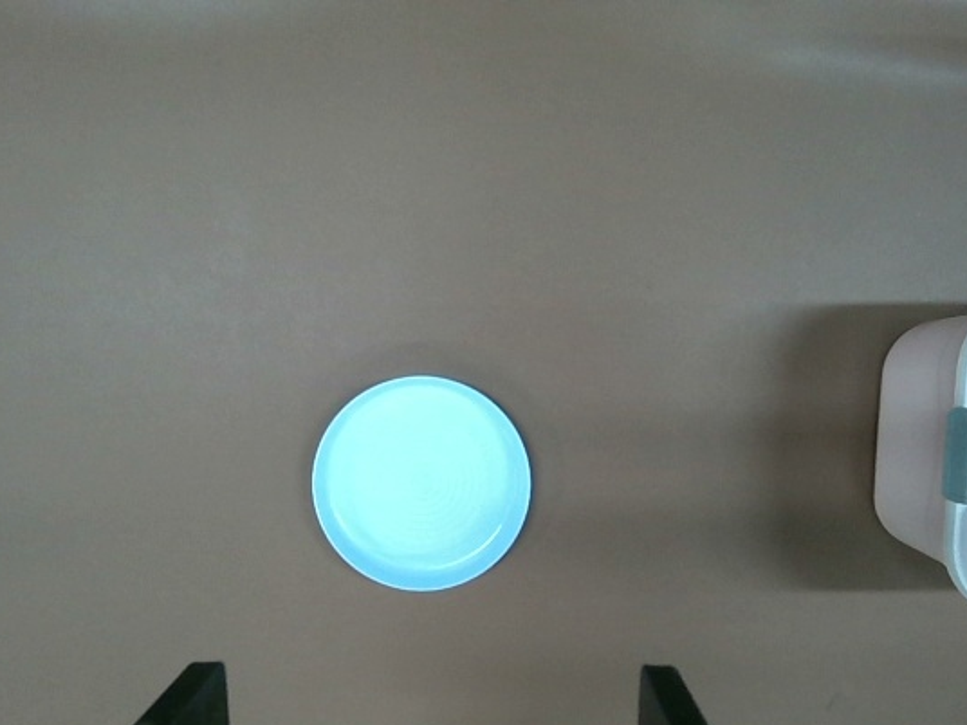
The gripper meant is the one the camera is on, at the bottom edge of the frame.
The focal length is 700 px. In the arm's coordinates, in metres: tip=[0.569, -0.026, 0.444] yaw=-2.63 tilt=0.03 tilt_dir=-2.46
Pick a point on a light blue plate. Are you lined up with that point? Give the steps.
Light blue plate: at (421, 486)
Spot straight below the gripper: (449, 470)
Error right in the image ≈ -0.025 m
Error up in the image ≈ -0.014 m
Image right, in the arm's axes = (cos(yaw), sin(yaw)) = (cos(-2.63), sin(-2.63)) = (-0.872, -0.490)
Image up, in the arm's axes = (-sin(yaw), cos(yaw)) = (0.490, -0.872)
Move = error right × image right + error up × image up = -0.025 × (-0.872, -0.490) + (-0.014) × (0.490, -0.872) = (0.015, 0.024) m
New position = tip + move = (0.569, -0.026) + (0.015, 0.024) = (0.584, -0.002) m
Distance to move = √(0.015² + 0.024²) = 0.028 m
Lined up (within 0.02 m)? 0.028 ≥ 0.02, so no
